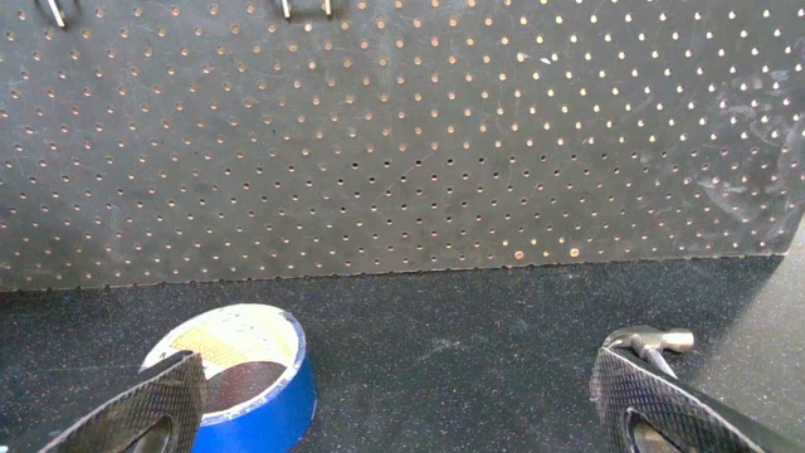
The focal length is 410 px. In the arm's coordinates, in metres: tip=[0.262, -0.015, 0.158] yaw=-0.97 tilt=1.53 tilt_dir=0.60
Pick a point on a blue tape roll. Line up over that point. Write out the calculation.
Blue tape roll: pixel (239, 370)
Where the gripper would land: below the image
Offset right in the image ≈ -0.119 m
Offset up in the image ≈ 0.127 m
Image right, in the arm's axes = (cos(yaw), sin(yaw)) = (cos(-0.97), sin(-0.97)) = (0.565, -0.825)
Image up, in the arm's axes = (-sin(yaw), cos(yaw)) = (0.825, 0.565)
Move = offset right * image right + offset up * image up = -0.119 * (0.565, -0.825) + 0.127 * (0.825, 0.565) = (0.038, 0.170) m
New position = tip + move = (0.262, -0.015) + (0.038, 0.170) = (0.300, 0.155) m
Length of the move = sqrt(0.038^2 + 0.170^2) = 0.174 m
Lined up before the move (within 0.02 m)? 0.174 >= 0.02, so no
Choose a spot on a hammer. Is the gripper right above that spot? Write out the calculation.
Hammer: pixel (648, 342)
Where the gripper would land: below the image
Offset right in the image ≈ 0.167 m
Offset up in the image ≈ 0.139 m
Image right, in the arm's axes = (cos(yaw), sin(yaw)) = (cos(-0.97), sin(-0.97)) = (0.565, -0.825)
Image up, in the arm's axes = (-sin(yaw), cos(yaw)) = (0.825, 0.565)
Move = offset right * image right + offset up * image up = 0.167 * (0.565, -0.825) + 0.139 * (0.825, 0.565) = (0.209, -0.059) m
New position = tip + move = (0.262, -0.015) + (0.209, -0.059) = (0.471, -0.074) m
Length of the move = sqrt(0.209^2 + (-0.059)^2) = 0.217 m
Lined up (within 0.02 m)? 0.217 >= 0.02, so no
